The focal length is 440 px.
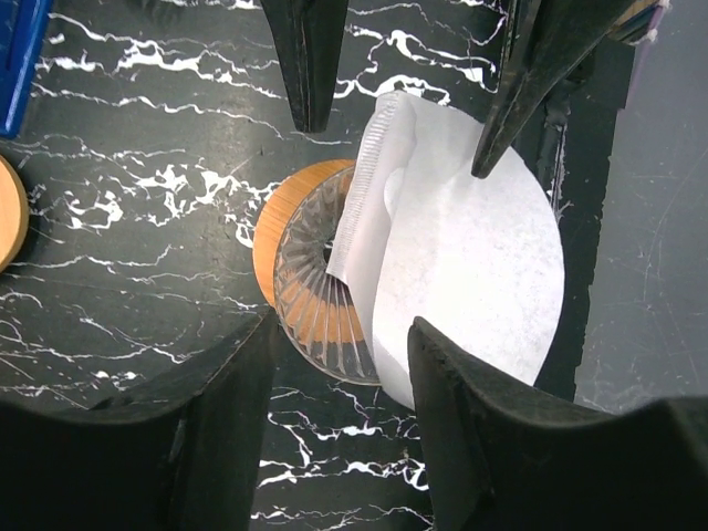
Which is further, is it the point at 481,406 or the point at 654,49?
the point at 654,49

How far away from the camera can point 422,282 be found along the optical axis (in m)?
0.138

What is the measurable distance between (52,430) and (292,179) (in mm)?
199

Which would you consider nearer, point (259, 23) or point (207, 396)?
point (207, 396)

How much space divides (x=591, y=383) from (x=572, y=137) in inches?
9.55

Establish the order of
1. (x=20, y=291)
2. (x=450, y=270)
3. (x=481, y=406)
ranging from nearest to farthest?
(x=481, y=406), (x=450, y=270), (x=20, y=291)

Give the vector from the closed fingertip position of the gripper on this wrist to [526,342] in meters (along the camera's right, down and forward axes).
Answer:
(0.067, 0.008, 0.006)

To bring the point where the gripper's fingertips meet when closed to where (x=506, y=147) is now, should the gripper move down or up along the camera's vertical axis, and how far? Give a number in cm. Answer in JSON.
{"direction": "up", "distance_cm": 5.4}

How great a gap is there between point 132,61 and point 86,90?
0.043 m

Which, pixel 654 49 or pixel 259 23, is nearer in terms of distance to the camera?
pixel 259 23

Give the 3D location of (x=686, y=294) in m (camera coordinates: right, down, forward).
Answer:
(0.355, 0.028, 0.447)

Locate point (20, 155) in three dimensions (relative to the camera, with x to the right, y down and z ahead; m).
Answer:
(-0.257, -0.089, 0.339)

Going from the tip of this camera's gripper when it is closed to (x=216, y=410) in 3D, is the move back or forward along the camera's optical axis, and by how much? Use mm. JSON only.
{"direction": "back", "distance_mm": 66}

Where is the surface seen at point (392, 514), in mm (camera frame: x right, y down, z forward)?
(42, 226, 395)

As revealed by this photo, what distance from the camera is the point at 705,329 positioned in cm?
45.3

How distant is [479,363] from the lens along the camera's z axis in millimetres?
98

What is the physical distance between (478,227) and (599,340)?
360 mm

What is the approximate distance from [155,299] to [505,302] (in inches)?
11.67

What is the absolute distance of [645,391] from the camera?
44.0 centimetres

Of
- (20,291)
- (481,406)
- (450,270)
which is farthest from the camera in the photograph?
(20,291)

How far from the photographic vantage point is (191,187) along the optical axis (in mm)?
361

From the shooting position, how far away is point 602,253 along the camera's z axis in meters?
0.426

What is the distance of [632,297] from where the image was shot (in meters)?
0.435

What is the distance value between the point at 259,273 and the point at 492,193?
12.8 centimetres

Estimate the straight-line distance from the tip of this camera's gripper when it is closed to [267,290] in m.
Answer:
0.090

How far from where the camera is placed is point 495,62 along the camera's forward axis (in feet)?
1.328

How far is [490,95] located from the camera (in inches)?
15.90
